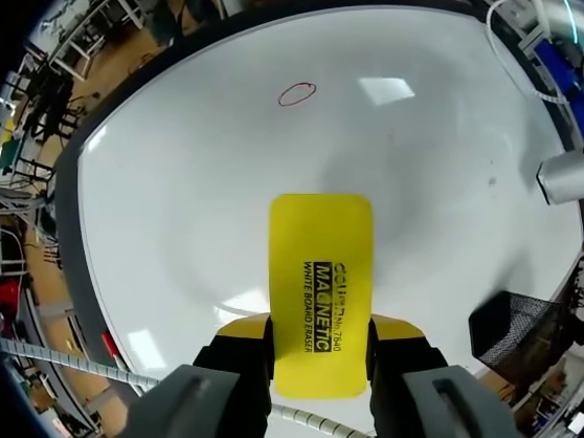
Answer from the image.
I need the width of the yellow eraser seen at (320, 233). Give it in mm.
45

